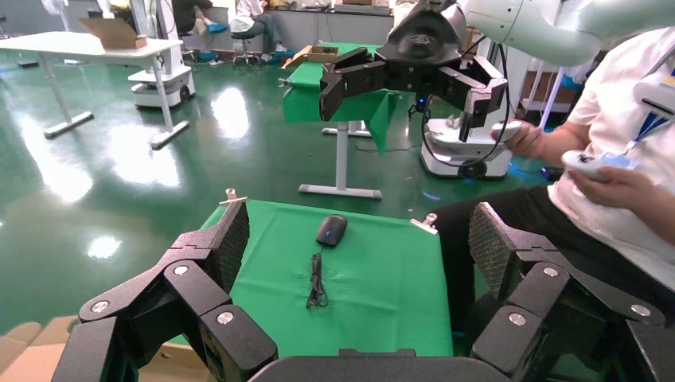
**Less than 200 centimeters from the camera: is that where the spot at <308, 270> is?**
Yes.

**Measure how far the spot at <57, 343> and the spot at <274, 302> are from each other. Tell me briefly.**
About 37.4 centimeters apart.

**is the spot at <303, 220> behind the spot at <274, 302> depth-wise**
Yes.

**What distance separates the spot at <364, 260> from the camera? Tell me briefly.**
Roughly 85.5 centimeters.

